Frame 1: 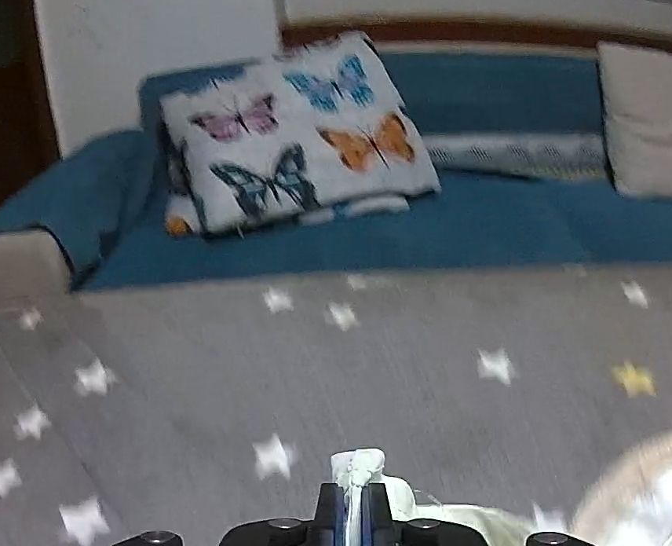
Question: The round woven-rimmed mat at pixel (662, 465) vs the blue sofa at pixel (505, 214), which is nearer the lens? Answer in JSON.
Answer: {"estimate": "round woven-rimmed mat"}

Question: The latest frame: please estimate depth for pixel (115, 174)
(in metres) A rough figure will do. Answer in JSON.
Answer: {"estimate_m": 1.5}

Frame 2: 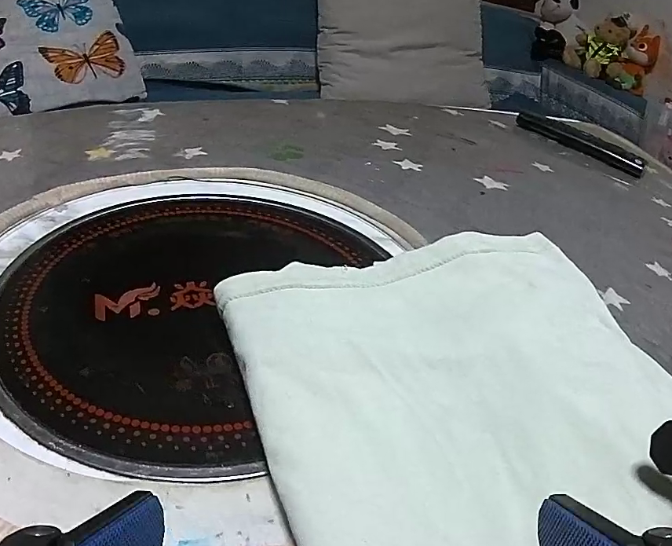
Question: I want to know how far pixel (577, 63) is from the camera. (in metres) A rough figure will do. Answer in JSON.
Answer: {"estimate_m": 2.0}

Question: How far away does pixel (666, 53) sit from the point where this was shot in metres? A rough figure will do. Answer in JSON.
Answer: {"estimate_m": 1.8}

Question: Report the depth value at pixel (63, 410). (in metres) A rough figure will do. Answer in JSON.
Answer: {"estimate_m": 0.2}

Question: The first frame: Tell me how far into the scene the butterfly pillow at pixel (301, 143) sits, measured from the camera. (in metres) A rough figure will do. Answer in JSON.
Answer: {"estimate_m": 1.4}

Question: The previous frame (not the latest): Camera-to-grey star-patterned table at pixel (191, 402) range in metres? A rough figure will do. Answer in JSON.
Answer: {"estimate_m": 0.3}

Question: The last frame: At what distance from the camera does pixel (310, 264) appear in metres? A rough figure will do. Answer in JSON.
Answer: {"estimate_m": 0.3}

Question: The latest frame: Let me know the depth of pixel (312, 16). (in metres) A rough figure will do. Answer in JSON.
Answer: {"estimate_m": 1.9}

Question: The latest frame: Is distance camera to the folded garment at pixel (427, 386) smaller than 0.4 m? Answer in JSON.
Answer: {"estimate": true}

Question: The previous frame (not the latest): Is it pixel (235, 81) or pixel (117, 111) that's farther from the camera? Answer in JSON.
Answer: {"estimate": "pixel (117, 111)"}

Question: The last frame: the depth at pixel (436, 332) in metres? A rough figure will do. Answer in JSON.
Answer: {"estimate_m": 0.3}

